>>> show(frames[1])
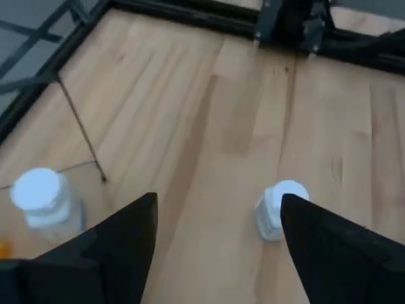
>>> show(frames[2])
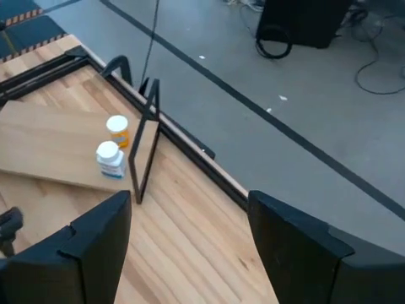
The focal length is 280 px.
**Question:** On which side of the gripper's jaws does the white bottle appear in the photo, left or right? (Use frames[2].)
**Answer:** left

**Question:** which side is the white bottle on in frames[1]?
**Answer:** right

